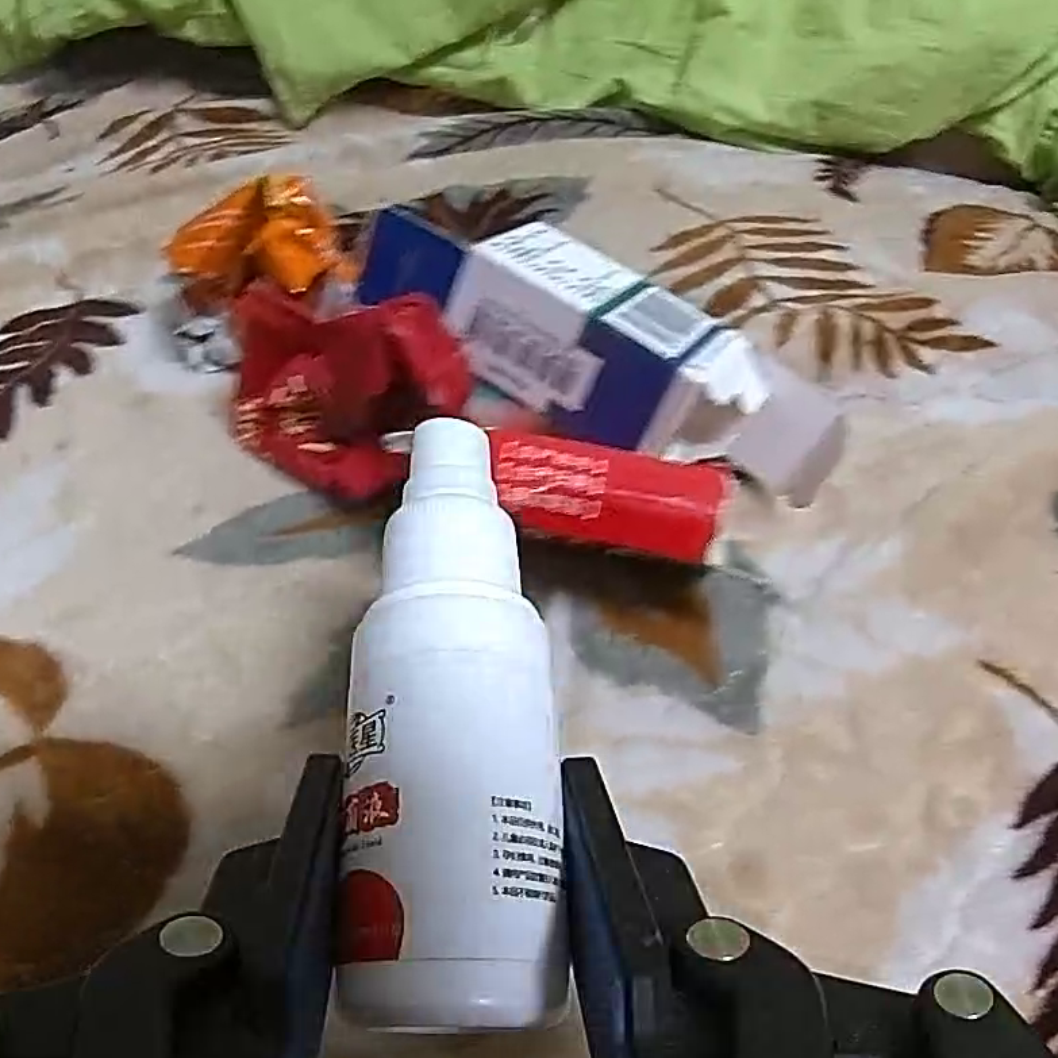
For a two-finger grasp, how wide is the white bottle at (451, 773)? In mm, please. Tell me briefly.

Best guess: 28 mm.

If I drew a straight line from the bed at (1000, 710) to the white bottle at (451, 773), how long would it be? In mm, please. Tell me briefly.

Close to 168 mm.

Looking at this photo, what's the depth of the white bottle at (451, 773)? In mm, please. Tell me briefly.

About 98 mm.

